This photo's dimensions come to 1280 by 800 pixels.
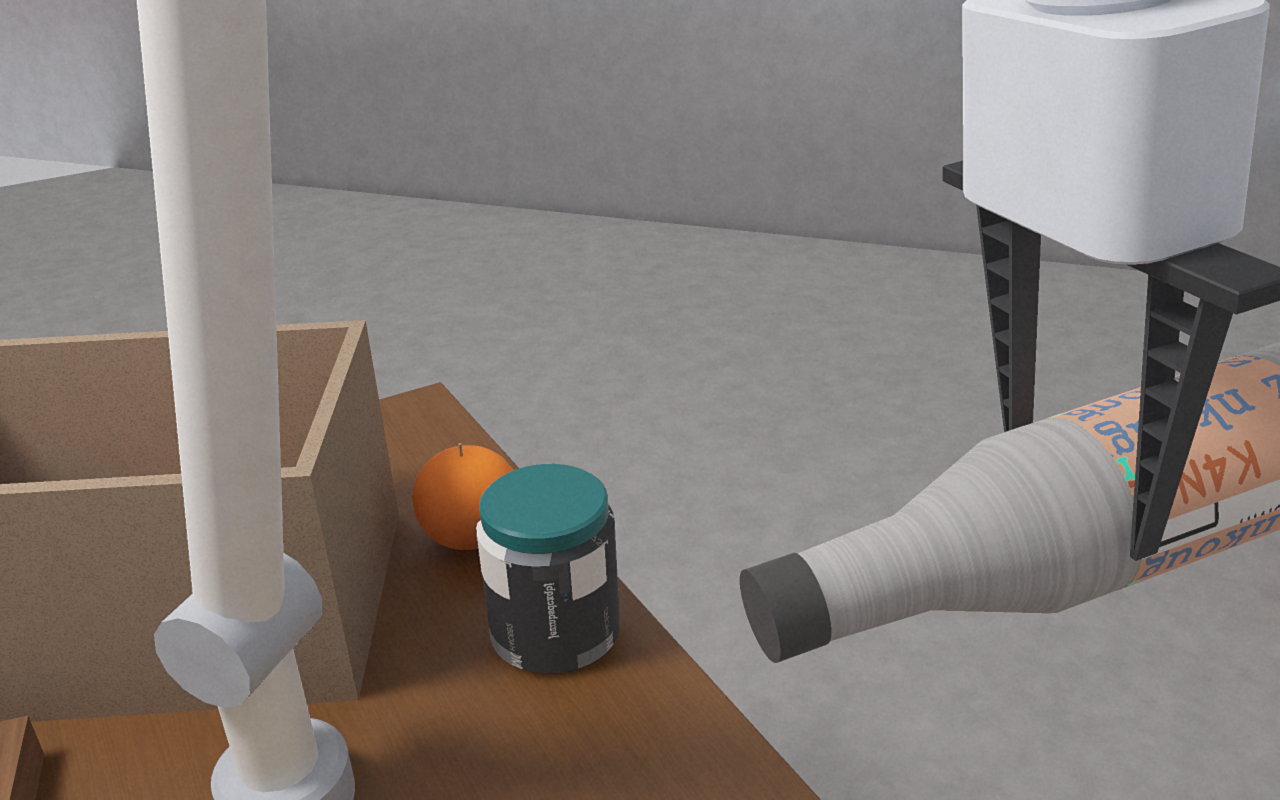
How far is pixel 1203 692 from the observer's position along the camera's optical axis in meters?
1.890

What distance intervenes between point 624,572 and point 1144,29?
2014 mm

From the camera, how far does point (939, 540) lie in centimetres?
34.0

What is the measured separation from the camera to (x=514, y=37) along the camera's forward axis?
3.763 metres

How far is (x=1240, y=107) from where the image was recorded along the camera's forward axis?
0.884ft

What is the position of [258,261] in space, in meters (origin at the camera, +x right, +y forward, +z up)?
(-0.151, 0.440, 0.055)

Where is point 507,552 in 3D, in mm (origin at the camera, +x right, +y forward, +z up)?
(-80, 671, -92)

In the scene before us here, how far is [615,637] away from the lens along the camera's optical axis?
0.730 metres

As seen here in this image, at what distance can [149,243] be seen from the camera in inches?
152.89

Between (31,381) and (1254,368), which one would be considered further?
(31,381)

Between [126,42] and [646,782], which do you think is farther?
[126,42]

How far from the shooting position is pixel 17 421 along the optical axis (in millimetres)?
801

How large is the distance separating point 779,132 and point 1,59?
3301mm

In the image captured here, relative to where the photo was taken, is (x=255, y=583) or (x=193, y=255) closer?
(x=193, y=255)

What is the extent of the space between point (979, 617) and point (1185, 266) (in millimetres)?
1912

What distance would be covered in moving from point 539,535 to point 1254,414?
0.405 metres

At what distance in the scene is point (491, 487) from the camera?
0.703 m
